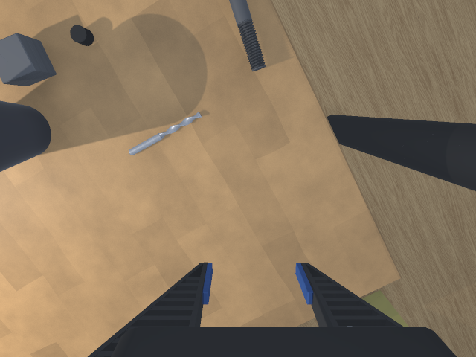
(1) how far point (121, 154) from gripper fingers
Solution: about 24 centimetres
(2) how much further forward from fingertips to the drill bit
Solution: about 19 centimetres
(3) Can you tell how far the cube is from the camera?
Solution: about 27 centimetres
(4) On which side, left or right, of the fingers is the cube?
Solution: left
